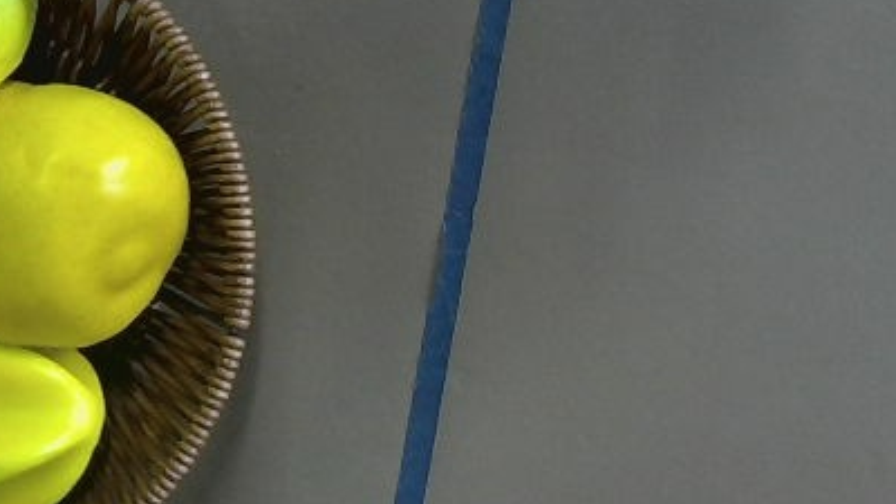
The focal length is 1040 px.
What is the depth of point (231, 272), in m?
0.315
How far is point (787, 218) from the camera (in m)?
0.357
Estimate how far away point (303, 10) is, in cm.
35.2
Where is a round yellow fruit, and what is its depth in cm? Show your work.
Position in the image: (59, 200)
Edge pixels: (13, 343), (97, 92)
Size in the image = sqrt((97 - 13)^2 + (343 - 92)^2) = 265 px
Real size: about 7.5 cm
Depth = focal length * real size / size in the image = 1040 * 7.5 / 265 = 29.4 cm
